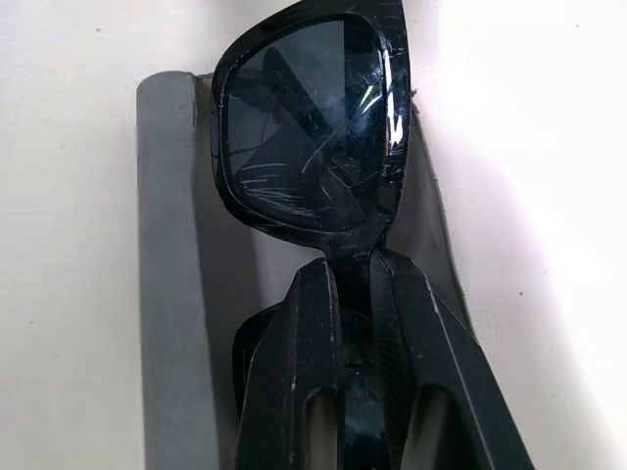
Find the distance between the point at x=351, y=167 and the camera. 0.095 m
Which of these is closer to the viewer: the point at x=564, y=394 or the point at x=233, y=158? the point at x=233, y=158
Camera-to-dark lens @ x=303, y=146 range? 0.097 m
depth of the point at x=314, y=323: 0.068 m
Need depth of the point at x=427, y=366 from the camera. 0.060 m
